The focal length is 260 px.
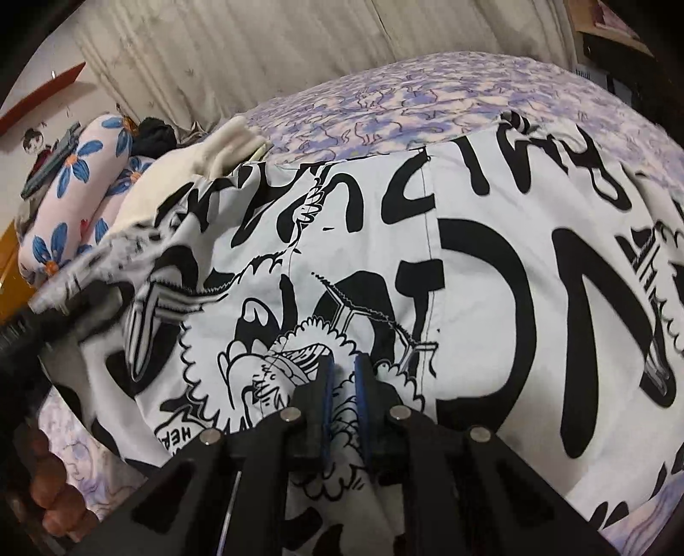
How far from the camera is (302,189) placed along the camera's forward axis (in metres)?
0.191

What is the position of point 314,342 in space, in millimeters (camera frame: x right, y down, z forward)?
(-13, 24, 128)

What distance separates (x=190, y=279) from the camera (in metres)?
0.168

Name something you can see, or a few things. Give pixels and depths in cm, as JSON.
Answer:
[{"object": "purple floral sheet", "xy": [385, 107], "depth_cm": 37.1}]

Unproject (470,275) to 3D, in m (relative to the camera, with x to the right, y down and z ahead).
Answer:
(0.057, -0.008, 0.107)

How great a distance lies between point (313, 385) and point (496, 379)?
0.236 ft

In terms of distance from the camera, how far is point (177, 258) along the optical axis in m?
0.163

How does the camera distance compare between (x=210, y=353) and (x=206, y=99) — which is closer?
(x=210, y=353)

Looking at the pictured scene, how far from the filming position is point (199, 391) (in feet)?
0.412

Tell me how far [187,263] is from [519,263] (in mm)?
206

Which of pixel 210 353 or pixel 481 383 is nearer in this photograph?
pixel 481 383

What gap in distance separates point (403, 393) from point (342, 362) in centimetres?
3.3

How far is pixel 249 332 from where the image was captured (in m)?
0.142

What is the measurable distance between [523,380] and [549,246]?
0.067 metres

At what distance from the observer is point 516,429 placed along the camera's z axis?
0.238 ft

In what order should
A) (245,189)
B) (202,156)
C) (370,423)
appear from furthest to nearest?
(202,156)
(245,189)
(370,423)

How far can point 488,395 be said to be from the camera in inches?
3.26

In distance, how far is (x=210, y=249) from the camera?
0.603 feet
